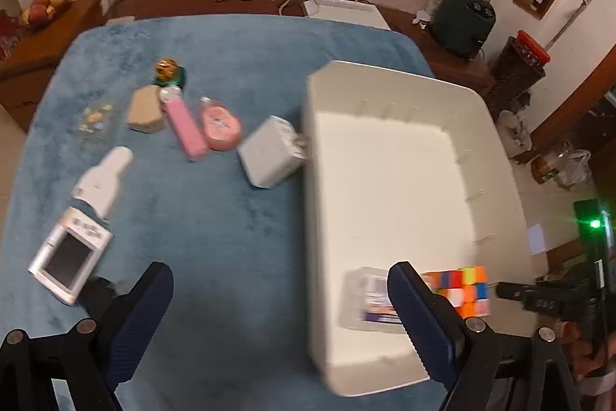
Q1. Determine whether the white charger at (272, 153) is wider than 3 cm. True or false?
A1. true

Q2. How far off is the white charger at (272, 153) from whoever took this picture? (in cm) Number only.
A2. 28.2

